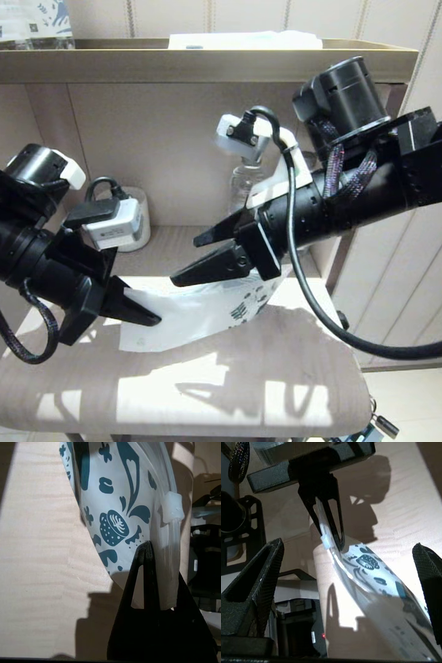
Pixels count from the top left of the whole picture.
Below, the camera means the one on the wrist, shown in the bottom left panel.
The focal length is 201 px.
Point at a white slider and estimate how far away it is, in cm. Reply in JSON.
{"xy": [172, 507], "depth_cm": 8.1}
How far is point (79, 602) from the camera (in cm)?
19.8
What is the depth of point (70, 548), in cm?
20.7
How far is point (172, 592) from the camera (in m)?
0.080
